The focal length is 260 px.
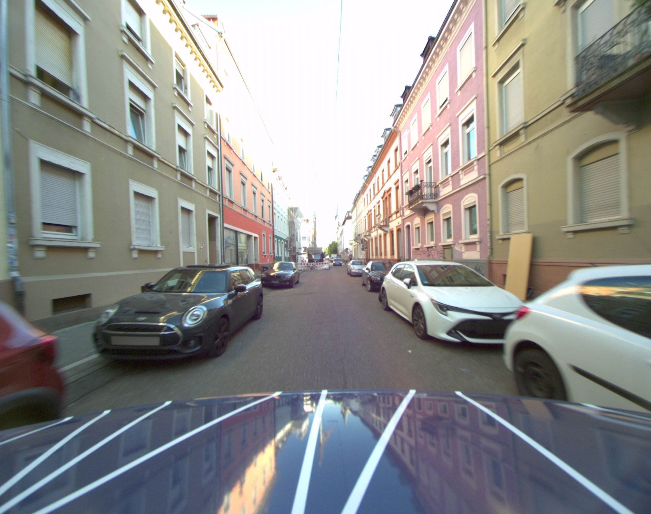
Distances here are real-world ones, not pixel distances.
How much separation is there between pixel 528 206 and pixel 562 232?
1.45m

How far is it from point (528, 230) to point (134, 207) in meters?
12.2

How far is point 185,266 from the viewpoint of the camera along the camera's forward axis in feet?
35.1

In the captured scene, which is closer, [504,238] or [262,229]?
[504,238]

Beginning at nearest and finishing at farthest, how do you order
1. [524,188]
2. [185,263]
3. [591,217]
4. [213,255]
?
[591,217] < [524,188] < [185,263] < [213,255]

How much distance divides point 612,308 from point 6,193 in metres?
8.55

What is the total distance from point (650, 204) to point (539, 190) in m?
2.64

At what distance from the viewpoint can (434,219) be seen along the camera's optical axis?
1452cm

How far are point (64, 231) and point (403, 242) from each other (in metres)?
18.7

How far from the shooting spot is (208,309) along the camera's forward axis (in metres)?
4.26

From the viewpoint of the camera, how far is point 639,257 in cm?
505

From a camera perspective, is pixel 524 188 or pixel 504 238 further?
pixel 504 238

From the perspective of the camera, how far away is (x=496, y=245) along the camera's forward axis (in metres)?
9.27

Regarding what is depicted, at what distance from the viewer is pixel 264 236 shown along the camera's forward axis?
2490cm

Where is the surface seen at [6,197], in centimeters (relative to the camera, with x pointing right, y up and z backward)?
(-580, 108, -473)

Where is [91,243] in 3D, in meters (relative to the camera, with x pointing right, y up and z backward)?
(-5.90, 0.34, -6.54)

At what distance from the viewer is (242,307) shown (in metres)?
5.35

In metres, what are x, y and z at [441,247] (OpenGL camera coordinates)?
(6.09, 0.46, -13.71)

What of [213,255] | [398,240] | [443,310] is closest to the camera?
[443,310]

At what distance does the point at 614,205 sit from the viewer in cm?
561

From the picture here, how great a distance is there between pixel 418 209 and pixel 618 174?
34.0 ft

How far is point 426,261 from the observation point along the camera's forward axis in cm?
1573

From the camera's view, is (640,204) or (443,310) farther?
(640,204)
